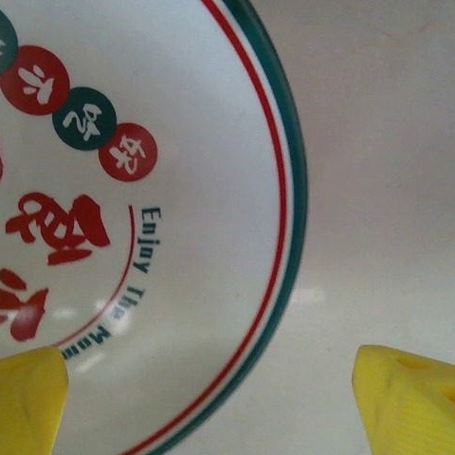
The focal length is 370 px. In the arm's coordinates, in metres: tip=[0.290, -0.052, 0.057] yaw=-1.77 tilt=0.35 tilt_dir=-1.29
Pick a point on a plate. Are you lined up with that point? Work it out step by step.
Plate: at (102, 170)
Going straight down, the gripper lands at: (181, 310)
Offset right in the picture ~ -0.021 m
Offset up in the picture ~ 0.047 m
Picture right, in the arm's axes = (cos(yaw), sin(yaw)) = (cos(-1.77), sin(-1.77)) = (-0.198, -0.980)
Picture up, in the arm's axes = (-sin(yaw), cos(yaw)) = (0.980, -0.198)
Move = offset right * picture right + offset up * picture up = -0.021 * (-0.198, -0.980) + 0.047 * (0.980, -0.198) = (0.050, 0.011) m
Goal = tip + move = (0.290, -0.052) + (0.050, 0.011) = (0.340, -0.041) m
Length of the move = sqrt(0.050**2 + 0.011**2) = 0.051 m
Lined up (within 0.02 m)? 0.051 >= 0.02, so no
